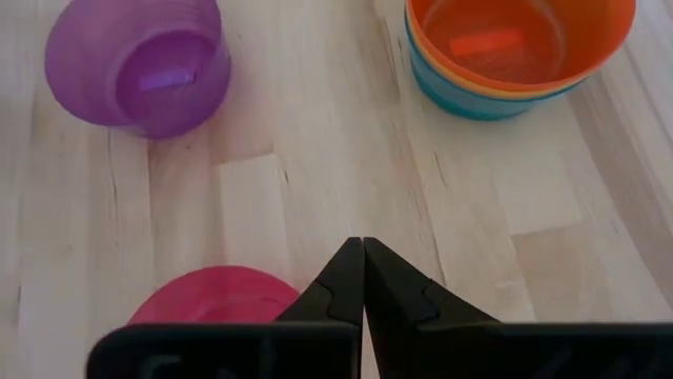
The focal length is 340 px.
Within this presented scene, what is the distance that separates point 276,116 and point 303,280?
4.58 inches

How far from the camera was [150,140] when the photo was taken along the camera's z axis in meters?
0.247

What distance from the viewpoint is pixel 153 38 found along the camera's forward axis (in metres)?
0.267

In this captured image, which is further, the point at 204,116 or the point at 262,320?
the point at 204,116

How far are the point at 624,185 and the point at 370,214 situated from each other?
6.36 inches

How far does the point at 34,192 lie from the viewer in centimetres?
24.3

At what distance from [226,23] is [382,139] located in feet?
0.520

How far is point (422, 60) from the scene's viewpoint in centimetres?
19.5

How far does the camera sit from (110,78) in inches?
10.12

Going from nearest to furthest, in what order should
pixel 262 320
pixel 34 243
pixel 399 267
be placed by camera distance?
1. pixel 399 267
2. pixel 262 320
3. pixel 34 243

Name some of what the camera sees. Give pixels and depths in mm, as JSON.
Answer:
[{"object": "blue bowl", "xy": [470, 100], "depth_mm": 200}, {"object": "pink-red bowl", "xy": [215, 295], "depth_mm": 202}]

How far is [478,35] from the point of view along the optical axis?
0.235 meters

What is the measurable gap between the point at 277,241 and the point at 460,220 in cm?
11.8

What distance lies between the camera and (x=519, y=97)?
0.182 m

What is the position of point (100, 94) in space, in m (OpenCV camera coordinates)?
(-0.172, -0.071, 0.247)

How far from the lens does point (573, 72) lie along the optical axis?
0.647ft

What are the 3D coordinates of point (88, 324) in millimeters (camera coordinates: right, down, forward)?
(-159, 86, 218)
